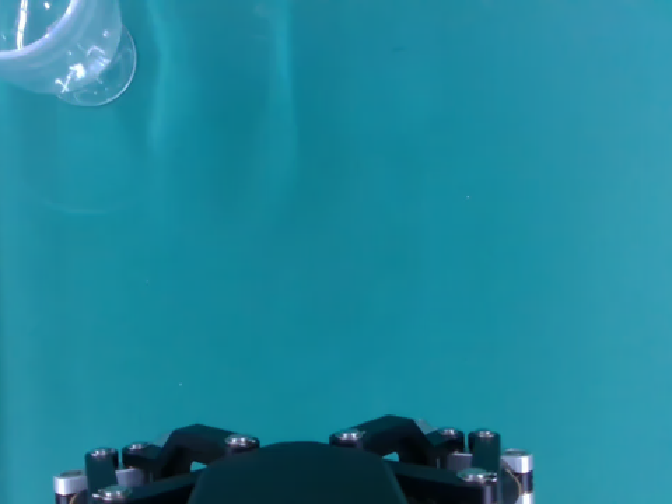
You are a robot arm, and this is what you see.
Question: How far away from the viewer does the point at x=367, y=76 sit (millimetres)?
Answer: 448 millimetres

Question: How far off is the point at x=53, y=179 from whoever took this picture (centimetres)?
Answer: 43.2 centimetres

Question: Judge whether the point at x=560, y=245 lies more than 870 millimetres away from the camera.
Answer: no

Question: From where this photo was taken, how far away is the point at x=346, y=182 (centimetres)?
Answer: 44.8 centimetres

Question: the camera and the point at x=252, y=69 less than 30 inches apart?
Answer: yes

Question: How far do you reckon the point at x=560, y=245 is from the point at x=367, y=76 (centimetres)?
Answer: 18.2 centimetres

